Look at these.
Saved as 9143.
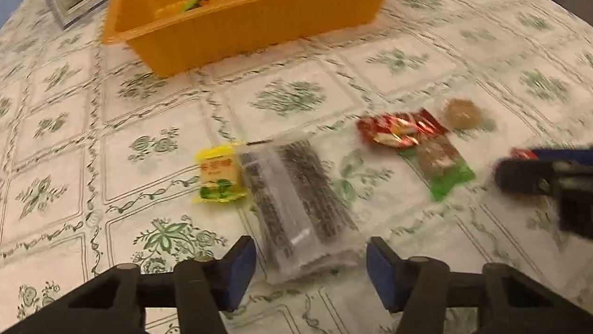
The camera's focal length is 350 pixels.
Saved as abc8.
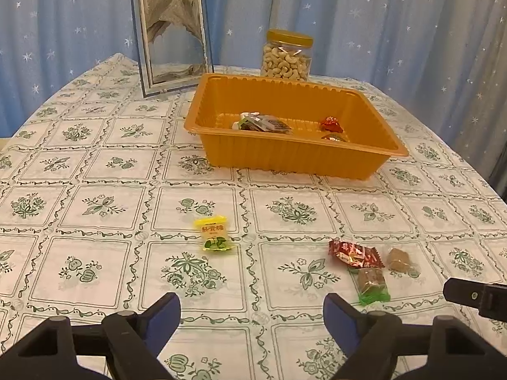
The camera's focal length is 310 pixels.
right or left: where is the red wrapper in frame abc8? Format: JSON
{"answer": "right"}
